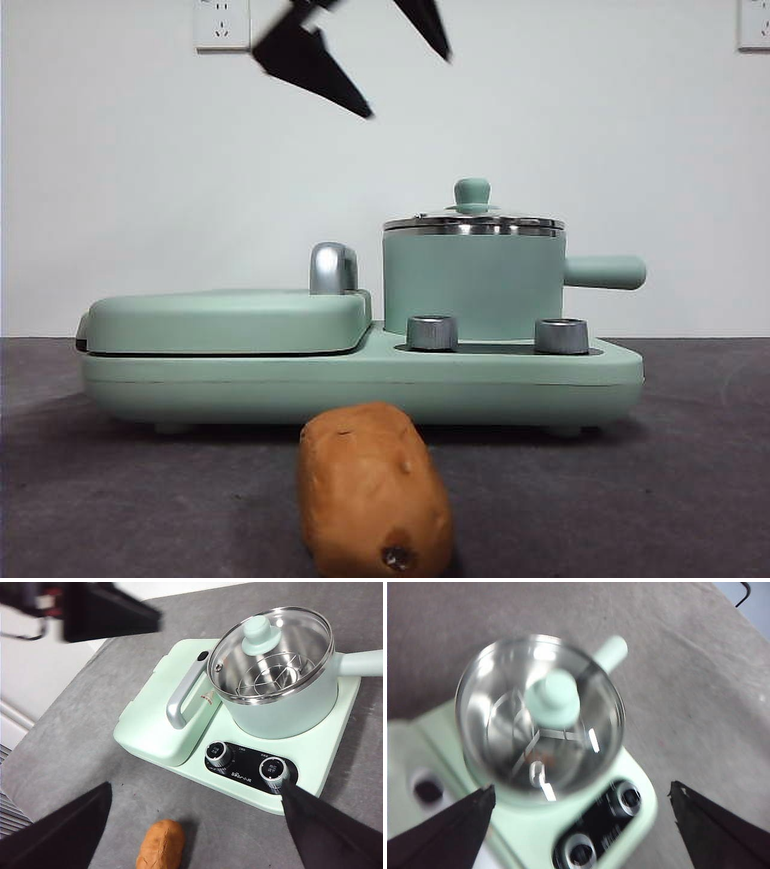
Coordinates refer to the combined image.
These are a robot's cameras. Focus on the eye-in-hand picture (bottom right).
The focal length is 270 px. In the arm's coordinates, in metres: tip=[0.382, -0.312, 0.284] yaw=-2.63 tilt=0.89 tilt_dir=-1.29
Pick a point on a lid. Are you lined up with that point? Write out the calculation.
Lid: at (507, 725)
Spot straight below the gripper: (535, 838)
Gap right in the picture: about -0.041 m
Gap up in the picture: about 0.090 m
Picture right, in the arm's axes = (cos(yaw), sin(yaw)) = (cos(-2.63), sin(-2.63)) = (-0.872, -0.490)
Picture up, in the arm's axes = (-sin(yaw), cos(yaw)) = (0.490, -0.872)
Move = gap right * picture right + gap up * picture up = -0.041 * (-0.872, -0.490) + 0.090 * (0.490, -0.872) = (0.080, -0.058) m
Goal = tip + move = (0.382, -0.312) + (0.080, -0.058) = (0.462, -0.370) m
Length of the move = sqrt(0.080^2 + (-0.058)^2) = 0.099 m
Lined up (within 0.02 m)? 0.099 >= 0.02, so no
